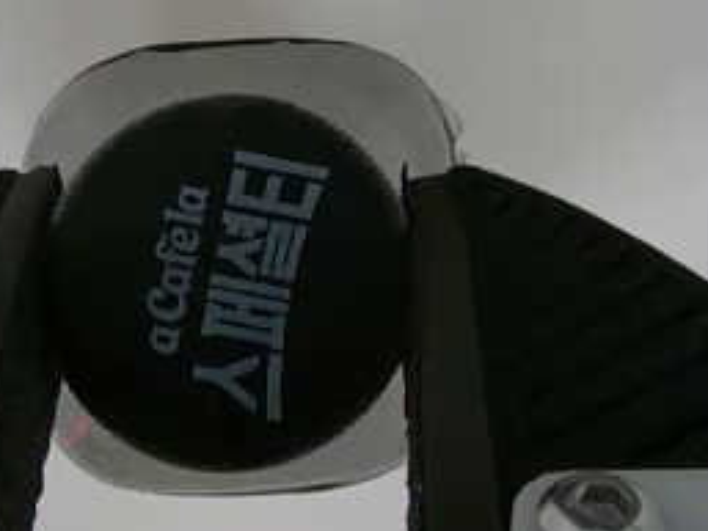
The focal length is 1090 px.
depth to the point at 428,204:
10.9 centimetres
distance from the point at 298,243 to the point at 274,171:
0.7 centimetres
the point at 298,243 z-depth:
10.5 centimetres
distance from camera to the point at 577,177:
30.8 centimetres
